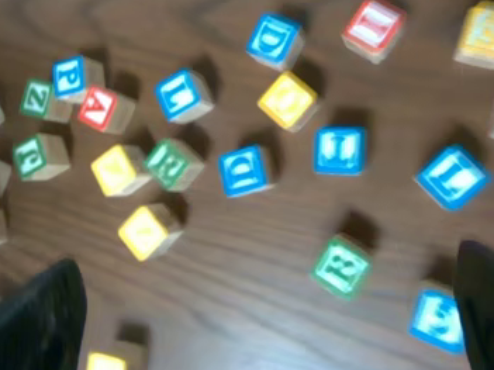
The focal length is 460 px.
How much is the width of the green-framed cube near 342,263?
0.030 m.
Check whether the yellow-faced cube near 286,101 measures more than 0.08 m from side to side.
[A] Yes
[B] No
B
distance from camera to the blue-topped cube near 452,177?
[A] 0.283 m
[B] 0.191 m
A
Depth estimate for the yellow-faced cube near 286,101, please.
[A] 0.322 m
[B] 0.666 m
[C] 0.463 m
A
From this photo, how wide is the blue-topped cube near 452,177?
[A] 0.018 m
[B] 0.035 m
B
